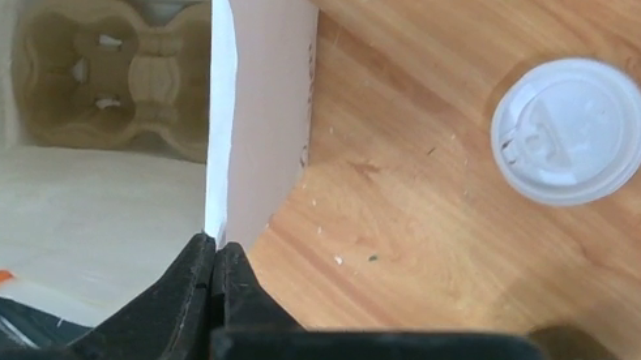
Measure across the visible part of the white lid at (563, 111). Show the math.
True size ≈ 9.2 cm
Edge pixels: (548, 63), (593, 200)
Size in the image = √((593 − 548)² + (200 − 63)²) = 144 px
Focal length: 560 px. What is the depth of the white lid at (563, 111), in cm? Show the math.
Distance = focal length × true size ÷ size in the image = 560 × 9.2 ÷ 144 = 35.8 cm
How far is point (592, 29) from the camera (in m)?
0.351
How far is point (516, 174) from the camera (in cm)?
37.0
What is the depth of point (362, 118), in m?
0.395
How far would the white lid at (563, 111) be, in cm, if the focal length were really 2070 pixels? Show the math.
Distance = focal length × true size ÷ size in the image = 2070 × 9.2 ÷ 144 = 132.2 cm
